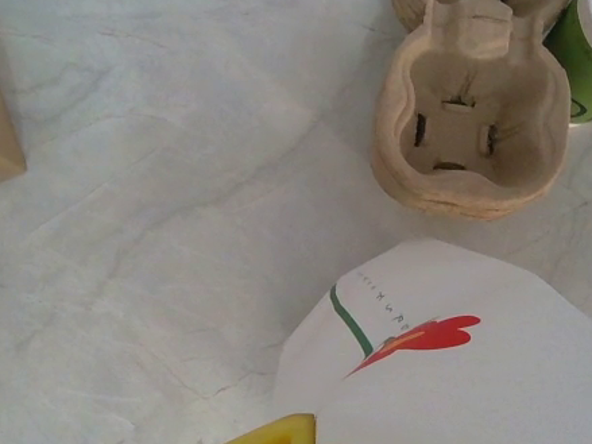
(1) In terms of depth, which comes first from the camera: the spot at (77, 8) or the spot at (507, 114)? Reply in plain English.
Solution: Looking at the spot at (77, 8) and the spot at (507, 114), the camera sits closer to the spot at (507, 114).
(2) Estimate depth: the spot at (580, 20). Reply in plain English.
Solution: The spot at (580, 20) is at a depth of 11.5 inches.
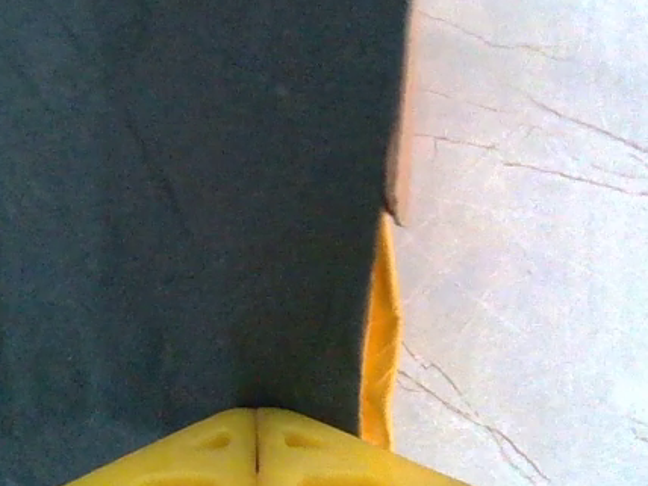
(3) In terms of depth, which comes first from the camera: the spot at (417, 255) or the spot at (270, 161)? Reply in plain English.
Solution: Looking at the spot at (417, 255) and the spot at (270, 161), the camera sits closer to the spot at (270, 161).
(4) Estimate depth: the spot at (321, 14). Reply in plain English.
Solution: The spot at (321, 14) is at a depth of 3.7 inches.
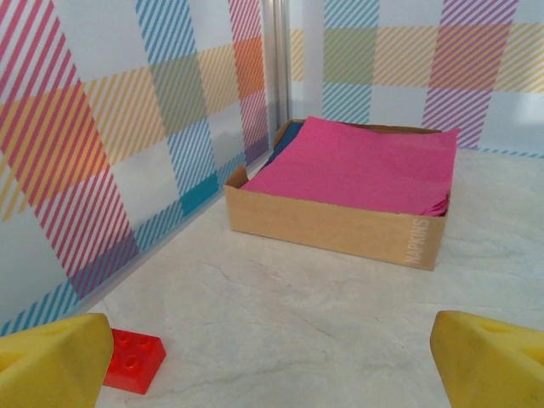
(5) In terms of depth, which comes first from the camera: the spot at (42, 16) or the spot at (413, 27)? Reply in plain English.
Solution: Looking at the spot at (42, 16) and the spot at (413, 27), the camera sits closer to the spot at (42, 16).
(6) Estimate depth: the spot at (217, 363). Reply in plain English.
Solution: The spot at (217, 363) is at a depth of 9.3 inches.
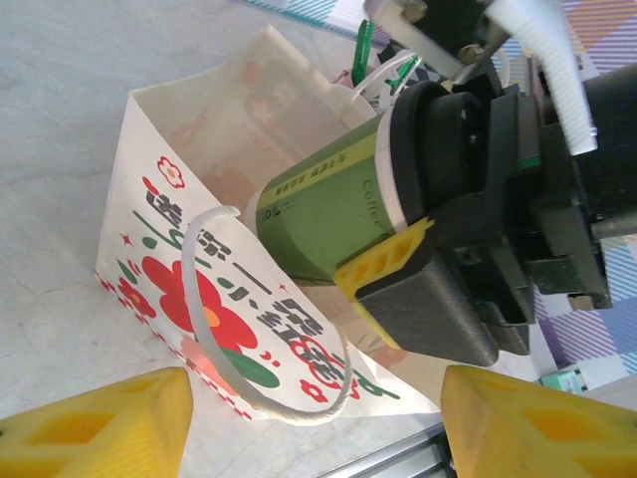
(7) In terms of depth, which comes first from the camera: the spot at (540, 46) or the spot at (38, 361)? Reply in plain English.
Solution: Looking at the spot at (540, 46) and the spot at (38, 361), the camera sits closer to the spot at (540, 46).
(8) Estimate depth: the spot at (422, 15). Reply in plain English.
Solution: The spot at (422, 15) is at a depth of 4.0 inches.
